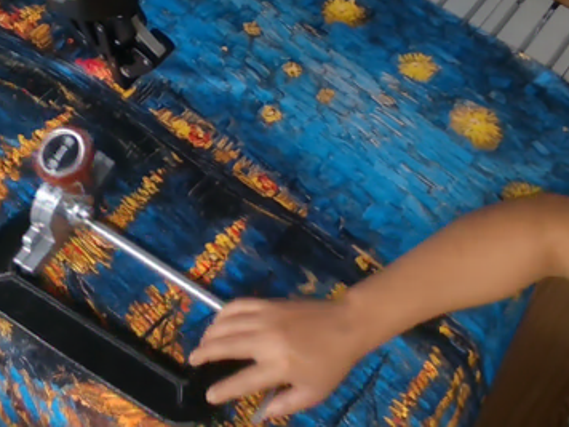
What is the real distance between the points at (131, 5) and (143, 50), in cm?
4.2
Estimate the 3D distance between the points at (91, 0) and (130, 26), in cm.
4.1
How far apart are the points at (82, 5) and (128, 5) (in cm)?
3.5
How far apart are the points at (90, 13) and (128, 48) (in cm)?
9.1
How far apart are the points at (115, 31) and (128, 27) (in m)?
0.02
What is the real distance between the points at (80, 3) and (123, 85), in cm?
14.1
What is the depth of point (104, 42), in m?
0.58
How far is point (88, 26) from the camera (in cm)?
58.4
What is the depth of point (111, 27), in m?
0.56
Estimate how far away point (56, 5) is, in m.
0.53
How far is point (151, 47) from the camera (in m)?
0.56
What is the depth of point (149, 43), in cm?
55.8
